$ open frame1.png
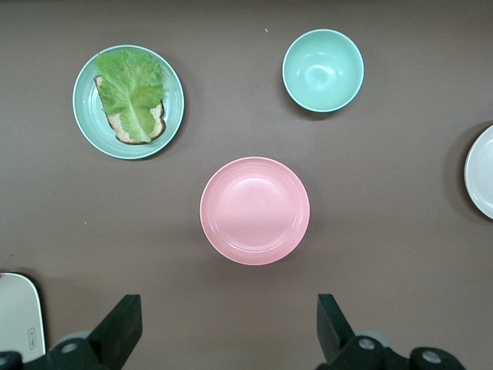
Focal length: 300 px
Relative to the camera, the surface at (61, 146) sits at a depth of 56.0 centimetres.
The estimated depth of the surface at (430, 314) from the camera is 57.1 centimetres.
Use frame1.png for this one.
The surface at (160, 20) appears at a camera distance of 54.0 centimetres.
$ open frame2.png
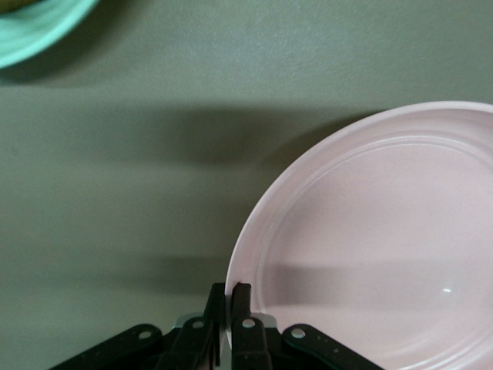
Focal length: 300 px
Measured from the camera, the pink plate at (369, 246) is 16.7 centimetres away.
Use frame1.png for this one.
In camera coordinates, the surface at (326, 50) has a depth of 51.9 centimetres.
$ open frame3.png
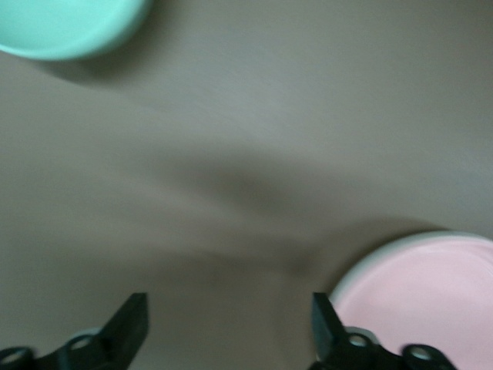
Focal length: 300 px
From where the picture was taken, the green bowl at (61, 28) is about 20.9 centimetres away.
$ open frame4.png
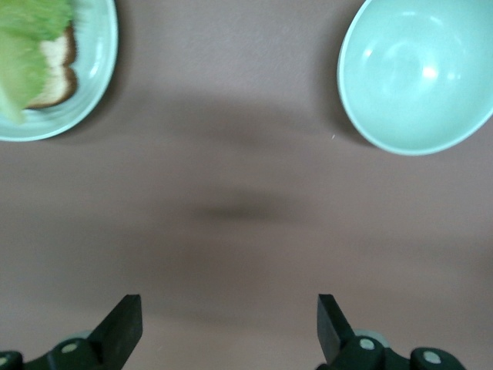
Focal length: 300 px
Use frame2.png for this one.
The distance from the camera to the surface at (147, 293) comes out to 18.9 centimetres.
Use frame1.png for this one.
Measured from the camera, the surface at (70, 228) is 57.2 centimetres away.
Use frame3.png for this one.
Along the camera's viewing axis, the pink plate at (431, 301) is 26.1 centimetres out.
